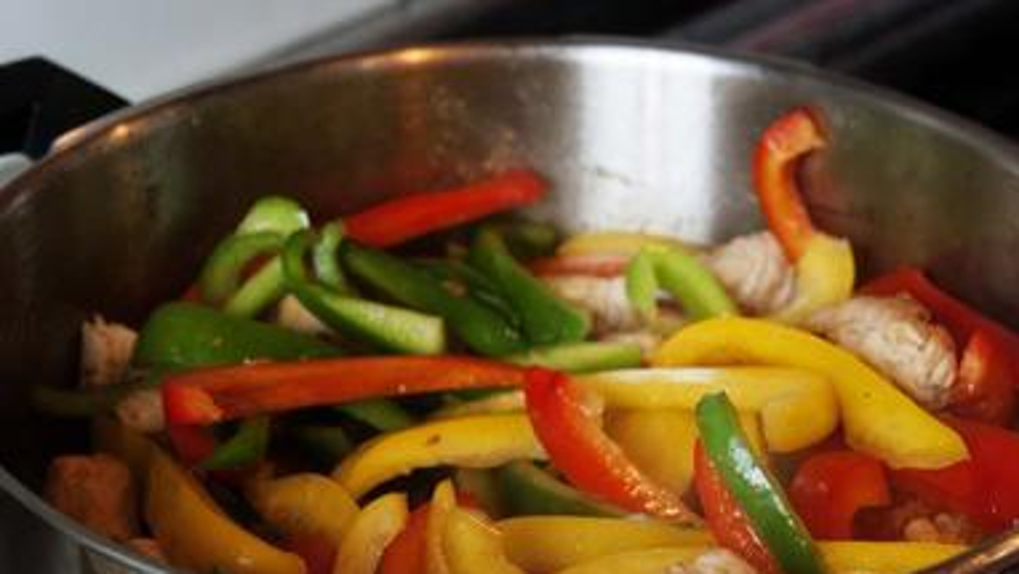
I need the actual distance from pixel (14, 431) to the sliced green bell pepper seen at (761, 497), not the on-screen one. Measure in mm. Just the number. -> 178
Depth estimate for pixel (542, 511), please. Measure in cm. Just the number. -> 67.4
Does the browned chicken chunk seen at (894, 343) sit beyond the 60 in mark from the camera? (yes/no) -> no
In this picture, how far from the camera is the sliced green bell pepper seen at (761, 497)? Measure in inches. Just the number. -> 25.3
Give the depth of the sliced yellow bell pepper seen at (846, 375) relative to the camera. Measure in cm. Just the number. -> 70.1
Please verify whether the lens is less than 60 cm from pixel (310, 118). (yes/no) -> no
